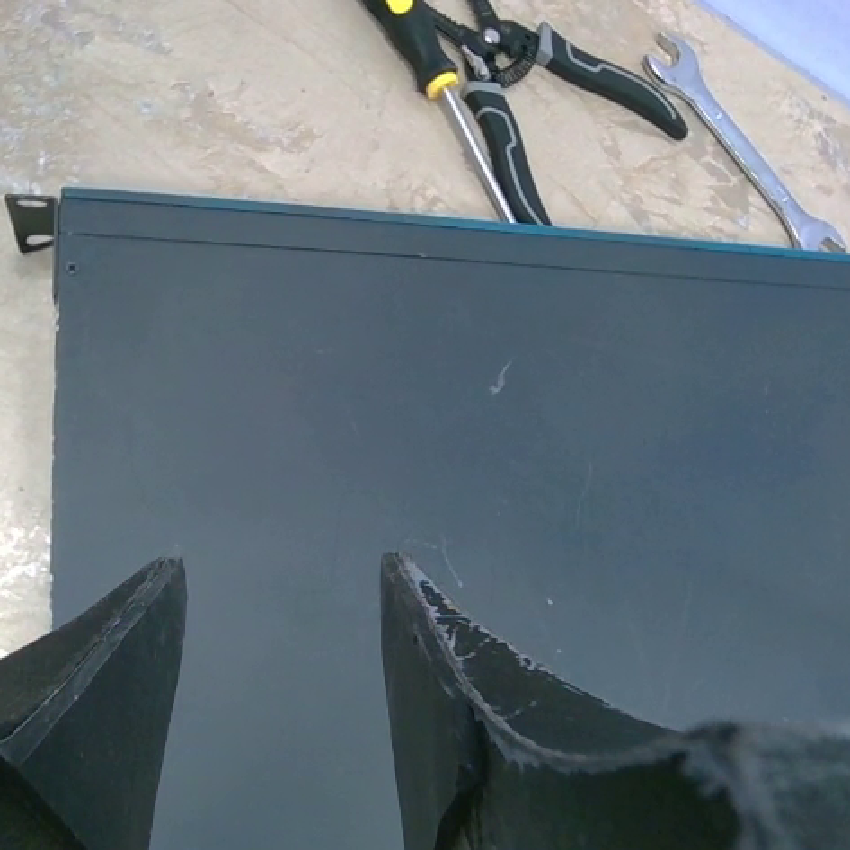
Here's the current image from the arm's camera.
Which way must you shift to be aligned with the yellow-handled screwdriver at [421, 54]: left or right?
Right, I think.

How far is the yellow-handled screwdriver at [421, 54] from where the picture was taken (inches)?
Depth: 15.6 inches.

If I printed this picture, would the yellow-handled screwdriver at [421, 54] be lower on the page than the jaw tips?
No.

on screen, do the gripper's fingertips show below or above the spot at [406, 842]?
In the photo, the gripper's fingertips are above the spot at [406, 842].

